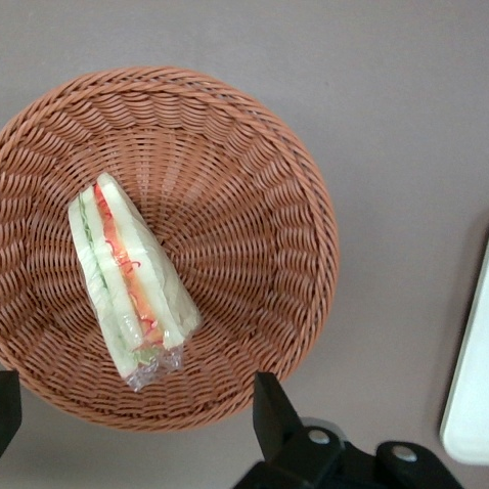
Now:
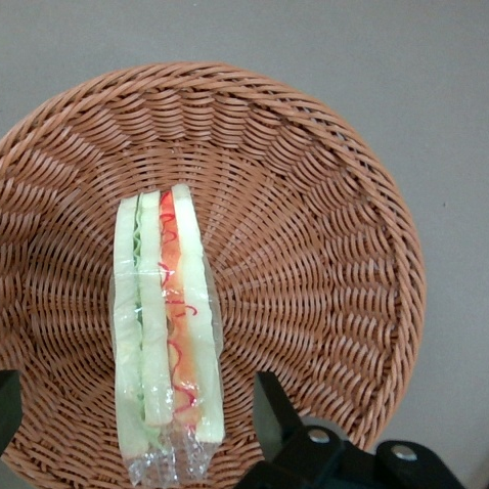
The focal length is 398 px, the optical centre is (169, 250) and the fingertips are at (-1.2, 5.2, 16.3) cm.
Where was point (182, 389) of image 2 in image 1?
[144, 319]
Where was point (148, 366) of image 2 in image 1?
[119, 314]
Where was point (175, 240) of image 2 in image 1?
[110, 219]
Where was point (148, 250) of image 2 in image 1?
[96, 234]
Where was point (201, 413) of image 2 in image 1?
[161, 330]
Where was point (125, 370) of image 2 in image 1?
[105, 323]
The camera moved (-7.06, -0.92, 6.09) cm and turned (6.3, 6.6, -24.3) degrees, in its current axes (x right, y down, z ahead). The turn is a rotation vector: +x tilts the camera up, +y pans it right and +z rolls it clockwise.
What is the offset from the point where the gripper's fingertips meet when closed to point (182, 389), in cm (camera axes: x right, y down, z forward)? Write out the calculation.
Match in image 1: (144, 319)
Lens distortion: small
Corrected for the turn = (144, 319) rotated by (-6.3, -6.6, 24.3) degrees = (61, 338)
Disparity in x = 61 - 182 = -121 px
Pixels from centre = 61 - 169 = -108 px
Depth = (focal length * move right - pixels from centre * move ahead) / disparity = (398 * (-7.06) - (-108) * 6.09) / (-121) = (-2809.88 - (-657.72)) / (-121) = -2152.16 / (-121) = 17.8 cm
Right of the camera = (x - centre x) * depth / focal length = (182 - 169) * 17.8 / 398 = 0.6 cm
Down from the camera = (y - centre y) * depth / focal length = (389 - 250) * 17.8 / 398 = 6.2 cm
Offset = (right, down, depth) - fingertips = (0.6, 6.2, 17.8) - (-1.2, 5.2, 16.3) = (1.8, 1.0, 1.5) cm
Between the fingers? maybe
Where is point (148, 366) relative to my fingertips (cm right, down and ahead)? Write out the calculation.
Match in image 1: (119, 314)
Lens distortion: small
Corrected for the turn = (119, 314) rotated by (-6.3, -6.6, 24.3) degrees = (39, 323)
Disparity in x = 39 - 148 = -109 px
Pixels from centre = 39 - 169 = -130 px
Depth = (focal length * move right - pixels from centre * move ahead) / disparity = (398 * (-7.06) - (-130) * 6.09) / (-109) = (-2809.88 - (-791.7)) / (-109) = -2018.18 / (-109) = 18.5 cm
Right of the camera = (x - centre x) * depth / focal length = (148 - 169) * 18.5 / 398 = -1.0 cm
Down from the camera = (y - centre y) * depth / focal length = (366 - 250) * 18.5 / 398 = 5.4 cm
Offset = (right, down, depth) - fingertips = (-1.0, 5.4, 18.5) - (-1.2, 5.2, 16.3) = (0.2, 0.2, 2.2) cm
Between the fingers? no
